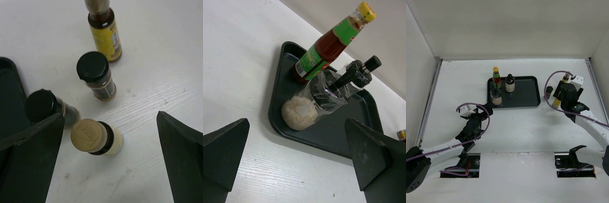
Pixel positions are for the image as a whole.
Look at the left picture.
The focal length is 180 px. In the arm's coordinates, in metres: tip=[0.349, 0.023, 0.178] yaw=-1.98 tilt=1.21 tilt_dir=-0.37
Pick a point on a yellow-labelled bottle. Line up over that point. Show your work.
Yellow-labelled bottle: at (102, 24)
Where the gripper would land: (126, 136)
Error right in the picture ≈ -0.017 m
Error up in the picture ≈ 0.133 m
Picture right, in the arm's axes = (cos(yaw), sin(yaw)) = (cos(-1.98), sin(-1.98)) = (-0.398, -0.917)
Picture up, in the arm's axes = (-sin(yaw), cos(yaw)) = (0.917, -0.398)
Move = error right × picture right + error up × picture up = -0.017 × (-0.398, -0.917) + 0.133 × (0.917, -0.398) = (0.129, -0.037) m
Target = tip + move = (0.349, 0.023) + (0.129, -0.037) = (0.478, -0.014) m
Length of the move = √(0.129² + (-0.037)²) = 0.134 m
Lined up before moving (within 0.02 m)? 0.134 ≥ 0.02, so no
